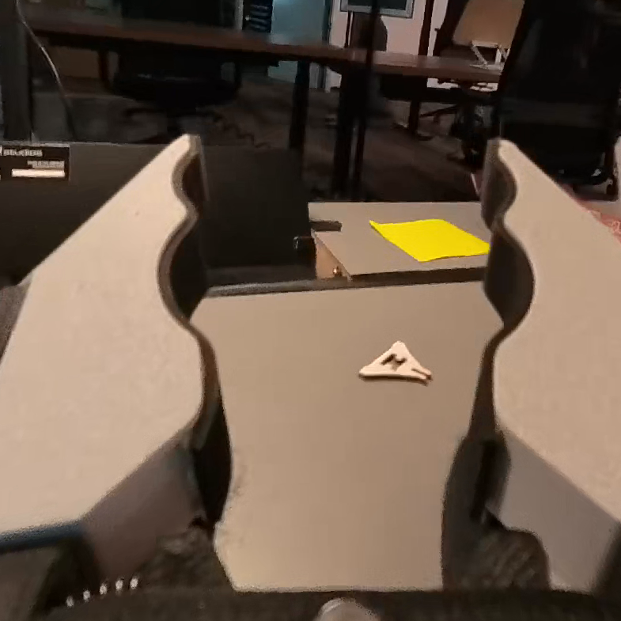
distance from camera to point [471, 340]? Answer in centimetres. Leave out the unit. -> 35.5
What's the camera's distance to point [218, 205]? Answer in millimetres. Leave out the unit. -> 474
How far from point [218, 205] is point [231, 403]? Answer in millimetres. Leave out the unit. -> 223
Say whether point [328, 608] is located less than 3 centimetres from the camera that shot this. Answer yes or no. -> No.
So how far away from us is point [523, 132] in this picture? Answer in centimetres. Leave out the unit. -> 211.2
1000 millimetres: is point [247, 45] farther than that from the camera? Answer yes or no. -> Yes.
